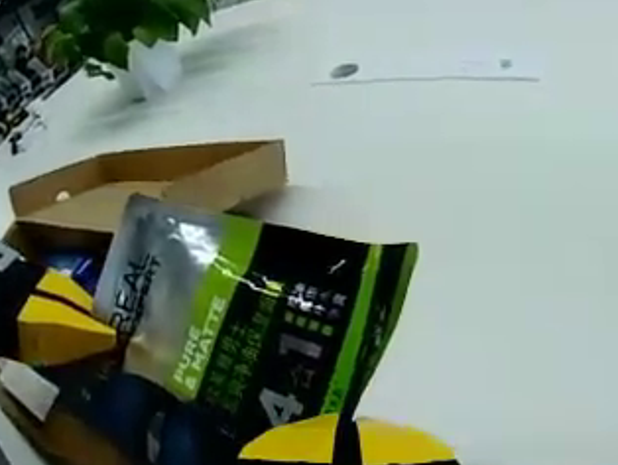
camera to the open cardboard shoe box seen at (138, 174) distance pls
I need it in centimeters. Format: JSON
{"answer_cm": 48.3}
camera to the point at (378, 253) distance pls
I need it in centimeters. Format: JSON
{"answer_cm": 13.7}
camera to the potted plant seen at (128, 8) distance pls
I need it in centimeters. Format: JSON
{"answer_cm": 62.3}
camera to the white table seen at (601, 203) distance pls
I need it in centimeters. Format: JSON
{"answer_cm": 25.0}
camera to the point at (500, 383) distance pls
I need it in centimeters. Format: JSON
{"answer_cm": 20.2}
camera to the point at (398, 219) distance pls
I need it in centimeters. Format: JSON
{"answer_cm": 31.5}
